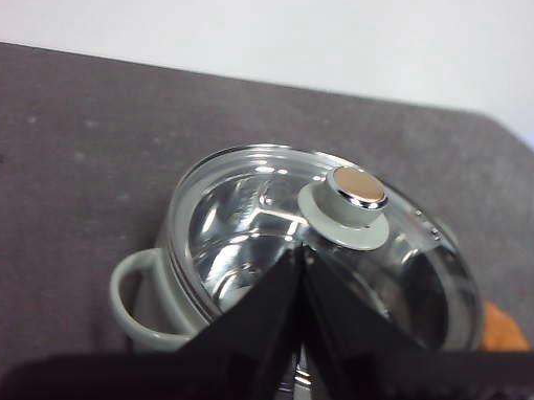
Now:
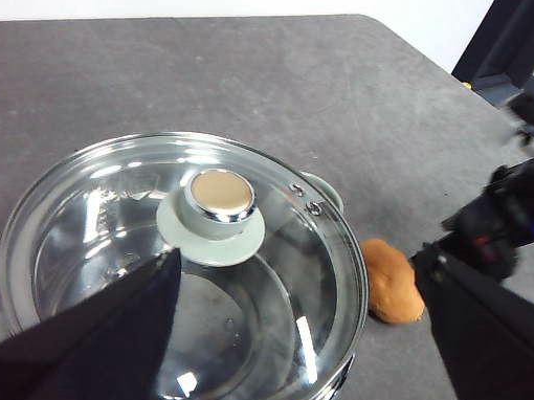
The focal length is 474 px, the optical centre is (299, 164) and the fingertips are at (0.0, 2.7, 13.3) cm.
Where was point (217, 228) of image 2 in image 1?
[350, 212]
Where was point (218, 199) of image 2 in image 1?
[355, 188]
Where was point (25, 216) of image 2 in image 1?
[193, 181]
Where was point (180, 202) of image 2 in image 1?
[320, 192]
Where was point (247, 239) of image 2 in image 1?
[372, 232]
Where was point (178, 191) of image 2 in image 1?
[319, 185]
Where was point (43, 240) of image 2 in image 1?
[205, 208]
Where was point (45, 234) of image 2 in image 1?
[208, 203]
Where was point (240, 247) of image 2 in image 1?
[365, 237]
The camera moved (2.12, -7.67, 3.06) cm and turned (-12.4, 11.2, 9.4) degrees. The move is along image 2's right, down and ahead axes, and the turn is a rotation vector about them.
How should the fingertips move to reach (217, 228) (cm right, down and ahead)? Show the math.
Match in image 1: (350, 212)
Lens distortion: small
Corrected for the turn = (350, 212) rotated by (12.4, -11.2, -9.4) degrees = (256, 108)
Shift in y = 108 − 228 = -120 px
Pixels from centre = 108 − 164 = -56 px
Depth = (focal length × move down − pixels from centre × move ahead) ÷ shift = (474 × (-7.67) − (-56) × 3.06) ÷ (-120) = (-3635.58 − (-171.36)) ÷ (-120) = -3464.22 ÷ (-120) = 28.9 cm
Right of the camera = (x − centre x) × depth ÷ focal length = (217 − 299) × 28.9 ÷ 474 = -5.0 cm
Down from the camera = (y − centre y) × depth ÷ focal length = (228 − 164) × 28.9 ÷ 474 = 3.9 cm
Offset = (right, down, depth) − fingertips = (-5.0, 3.9, 28.9) − (0.0, 2.7, 13.3) = (-5.0, 1.2, 15.6) cm
Between the fingers? no
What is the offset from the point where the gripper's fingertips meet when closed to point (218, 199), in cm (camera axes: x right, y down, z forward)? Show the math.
Match in image 1: (355, 188)
Lens distortion: small
Corrected for the turn = (355, 188) rotated by (12.4, -11.2, -9.4) degrees = (257, 83)
Shift in y = 83 − 199 = -116 px
Pixels from centre = 83 − 164 = -81 px
Depth = (focal length × move down − pixels from centre × move ahead) ÷ shift = (474 × (-7.67) − (-81) × 3.06) ÷ (-116) = (-3635.58 − (-247.86)) ÷ (-116) = -3387.72 ÷ (-116) = 29.2 cm
Right of the camera = (x − centre x) × depth ÷ focal length = (218 − 299) × 29.2 ÷ 474 = -5.0 cm
Down from the camera = (y − centre y) × depth ÷ focal length = (199 − 164) × 29.2 ÷ 474 = 2.2 cm
Offset = (right, down, depth) − fingertips = (-5.0, 2.2, 29.2) − (0.0, 2.7, 13.3) = (-5.0, -0.5, 15.9) cm
Between the fingers? no
